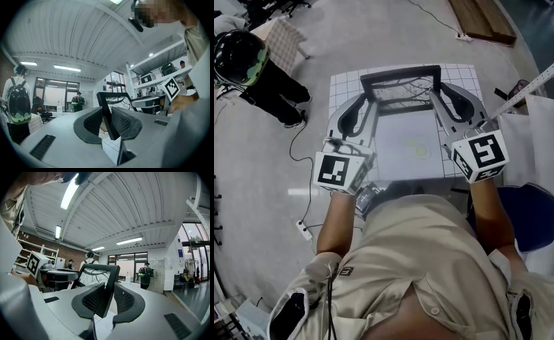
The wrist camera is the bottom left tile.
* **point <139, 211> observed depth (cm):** 116
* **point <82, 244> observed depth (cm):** 419
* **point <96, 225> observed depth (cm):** 214
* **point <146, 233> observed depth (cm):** 198
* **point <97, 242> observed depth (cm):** 344
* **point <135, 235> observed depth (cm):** 235
